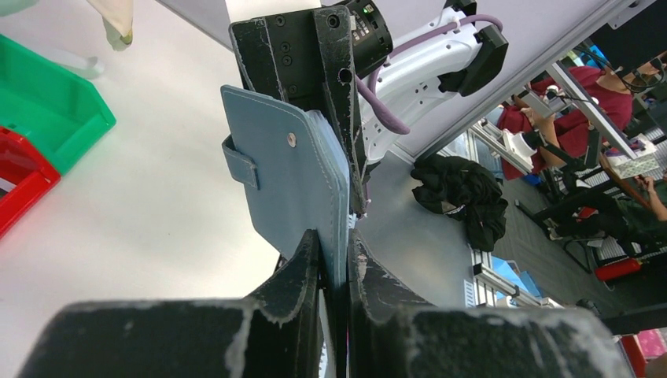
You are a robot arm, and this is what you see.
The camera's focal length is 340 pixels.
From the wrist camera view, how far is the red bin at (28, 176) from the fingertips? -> Approx. 44.6 centimetres
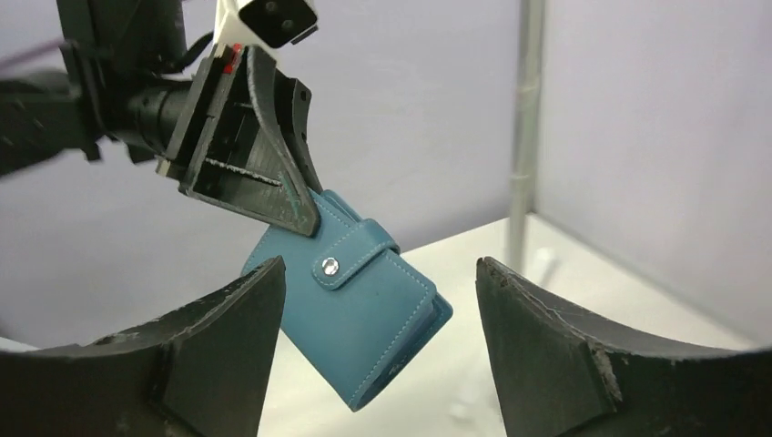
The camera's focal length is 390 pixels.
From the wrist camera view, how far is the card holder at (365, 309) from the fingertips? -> Approx. 5.7 centimetres
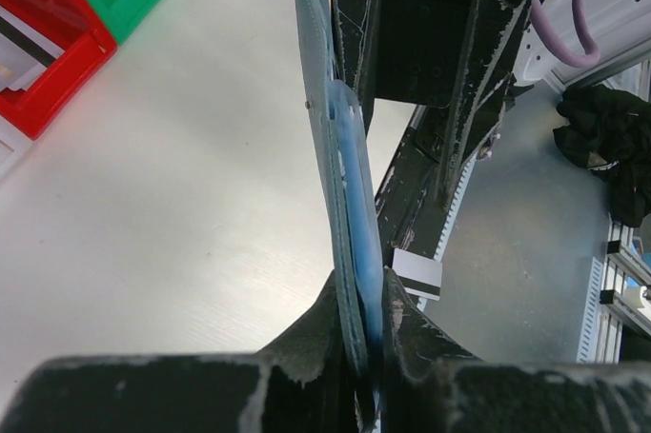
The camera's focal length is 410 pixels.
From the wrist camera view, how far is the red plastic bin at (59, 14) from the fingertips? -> Approx. 40.8 centimetres
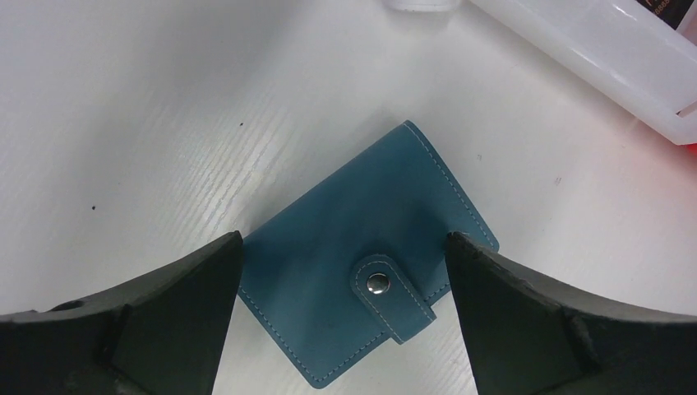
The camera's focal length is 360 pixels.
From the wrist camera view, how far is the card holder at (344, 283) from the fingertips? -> Approx. 1.9 centimetres
